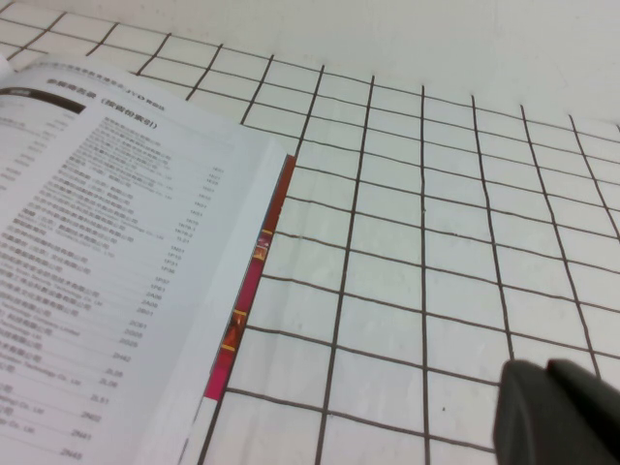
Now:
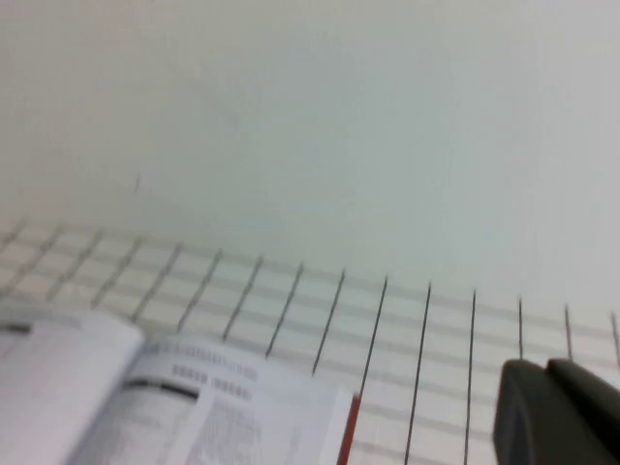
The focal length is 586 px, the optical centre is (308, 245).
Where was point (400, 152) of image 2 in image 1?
out of view
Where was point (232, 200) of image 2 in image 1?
out of view
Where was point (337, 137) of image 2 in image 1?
out of view
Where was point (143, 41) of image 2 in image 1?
out of view
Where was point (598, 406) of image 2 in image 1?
on the gripper
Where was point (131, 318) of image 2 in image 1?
out of view
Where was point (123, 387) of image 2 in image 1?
out of view
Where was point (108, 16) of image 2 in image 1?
out of view
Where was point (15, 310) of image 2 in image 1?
out of view
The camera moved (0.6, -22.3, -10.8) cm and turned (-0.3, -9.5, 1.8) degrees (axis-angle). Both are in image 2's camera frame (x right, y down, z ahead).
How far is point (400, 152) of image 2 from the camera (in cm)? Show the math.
Match in image 1: out of view, so can't triangulate
Depth by eye: about 53.9 cm
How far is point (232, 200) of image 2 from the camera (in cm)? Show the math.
Match in image 1: out of view, so can't triangulate
Depth by eye: about 61.7 cm
